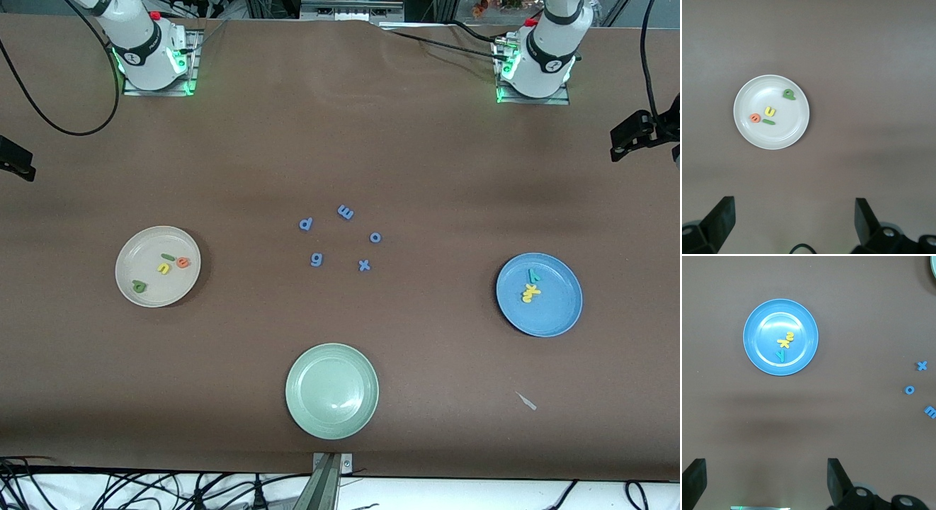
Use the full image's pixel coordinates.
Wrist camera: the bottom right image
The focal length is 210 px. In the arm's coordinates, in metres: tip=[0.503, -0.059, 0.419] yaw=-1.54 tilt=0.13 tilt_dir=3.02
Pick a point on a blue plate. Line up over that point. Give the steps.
Blue plate: pixel (763, 354)
Where the gripper would land: (779, 375)
Gap right in the image ≈ -0.044 m
Gap up in the image ≈ 0.058 m
Image right, in the arm's axes = (cos(yaw), sin(yaw)) = (cos(-1.54), sin(-1.54)) = (0.031, -1.000)
Image up, in the arm's axes = (-sin(yaw), cos(yaw)) = (1.000, 0.031)
Move = gap right × image right + gap up × image up = -0.044 × (0.031, -1.000) + 0.058 × (1.000, 0.031) = (0.057, 0.046) m
Goal = tip + move = (0.503, -0.059) + (0.057, 0.046) = (0.560, -0.013) m
Length of the move = √(0.057² + 0.046²) = 0.073 m
Lined up to begin with (within 0.02 m)? 0.073 ≥ 0.02, so no
